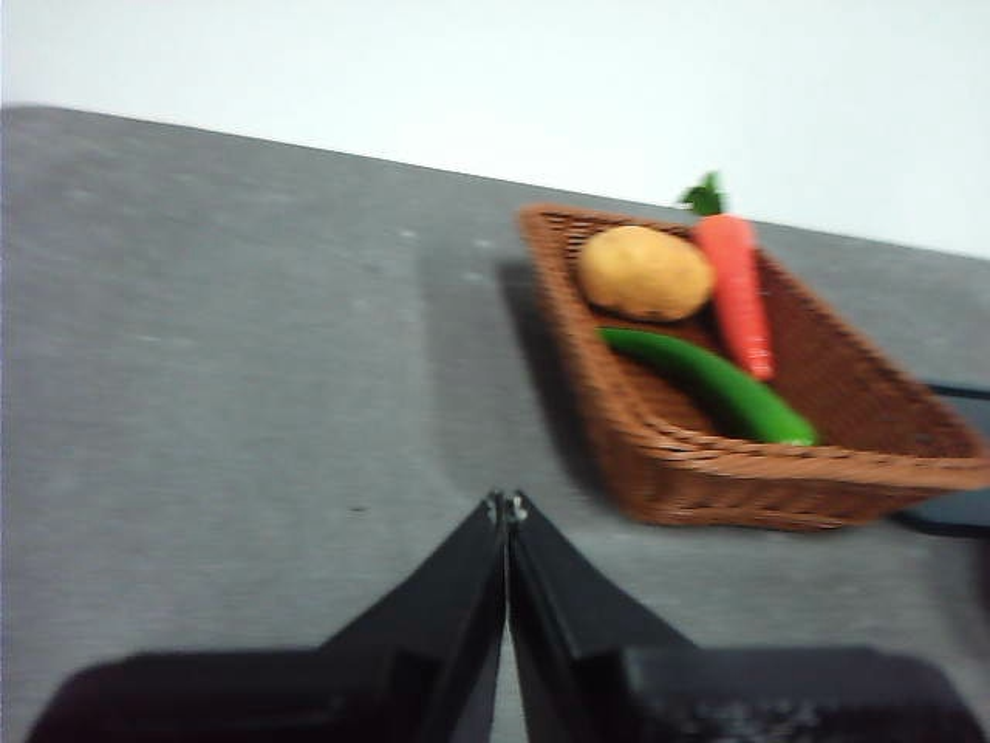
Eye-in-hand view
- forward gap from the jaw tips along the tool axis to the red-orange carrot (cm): 34.7
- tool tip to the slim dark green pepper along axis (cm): 24.3
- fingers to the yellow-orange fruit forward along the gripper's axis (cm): 33.7
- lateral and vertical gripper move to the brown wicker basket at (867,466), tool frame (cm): 14.9 right, 6.7 down
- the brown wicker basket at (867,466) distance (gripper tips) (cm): 21.8
